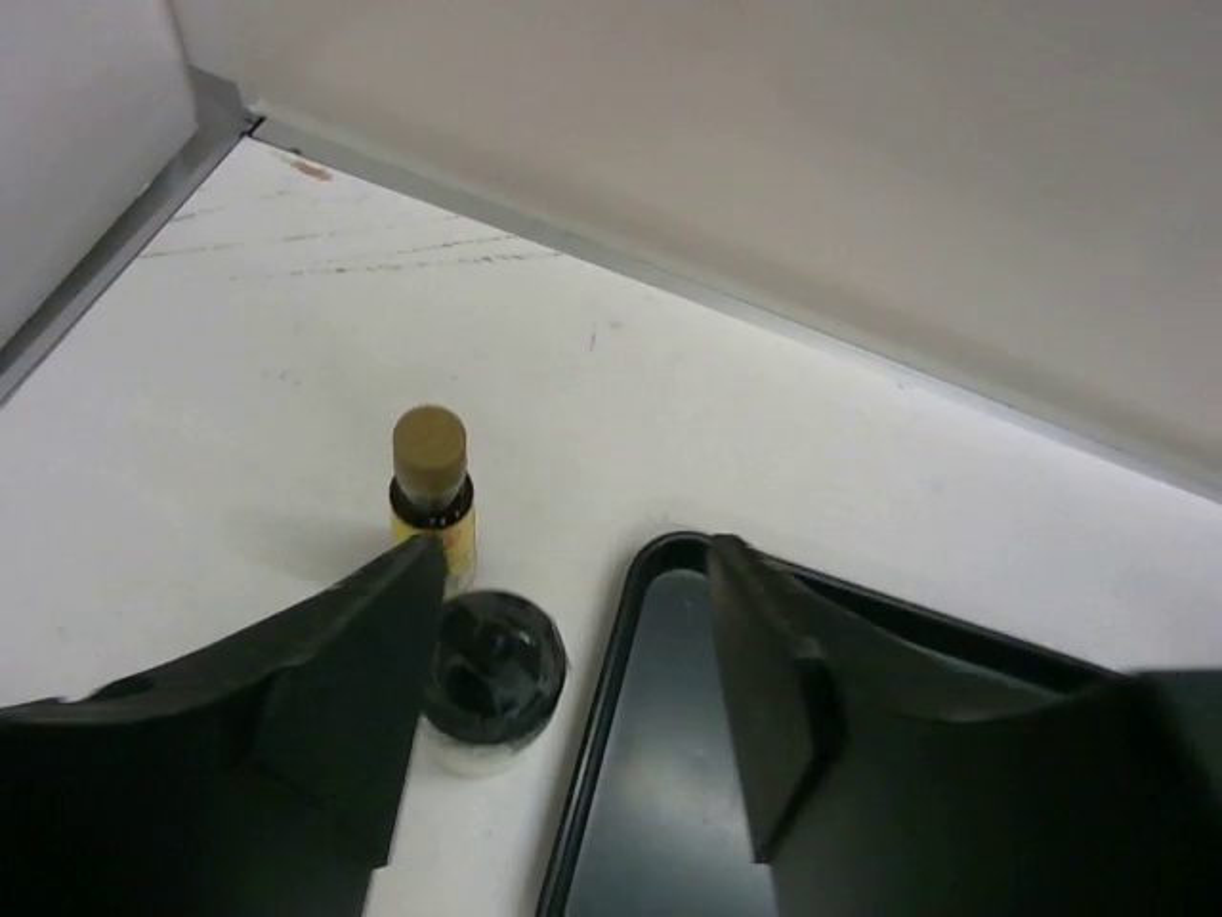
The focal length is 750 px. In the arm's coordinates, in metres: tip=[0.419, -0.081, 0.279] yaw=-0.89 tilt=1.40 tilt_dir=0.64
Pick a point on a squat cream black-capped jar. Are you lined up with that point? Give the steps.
Squat cream black-capped jar: at (491, 673)
Where the gripper would land if lowered vertically: (495, 711)
Offset right in the picture ≈ -0.003 m
Offset up in the picture ≈ 0.014 m
Picture right, in the arm's axes = (cos(yaw), sin(yaw)) = (cos(-0.89), sin(-0.89)) = (0.629, -0.777)
Picture up, in the arm's axes = (-sin(yaw), cos(yaw)) = (0.777, 0.629)
Move = offset right · picture right + offset up · picture up = -0.003 · (0.629, -0.777) + 0.014 · (0.777, 0.629) = (0.009, 0.011) m
Target = tip + move = (0.419, -0.081) + (0.009, 0.011) = (0.428, -0.070) m
Length of the move = √(0.009² + 0.011²) = 0.014 m
Lined up (within 0.02 m)? 0.014 < 0.02, so yes
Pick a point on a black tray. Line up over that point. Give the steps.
Black tray: at (640, 631)
Where the gripper would land if lowered vertically: (495, 711)
Offset right in the picture ≈ 0.087 m
Offset up in the picture ≈ 0.068 m
Picture right, in the arm's axes = (cos(yaw), sin(yaw)) = (cos(-0.89), sin(-0.89)) = (0.629, -0.777)
Picture up, in the arm's axes = (-sin(yaw), cos(yaw)) = (0.777, 0.629)
Move = offset right · picture right + offset up · picture up = 0.087 · (0.629, -0.777) + 0.068 · (0.777, 0.629) = (0.108, -0.025) m
Target = tip + move = (0.419, -0.081) + (0.108, -0.025) = (0.527, -0.106) m
Length of the move = √(0.108² + (-0.025)²) = 0.111 m
Lined up already (within 0.02 m)? 0.111 ≥ 0.02, so no
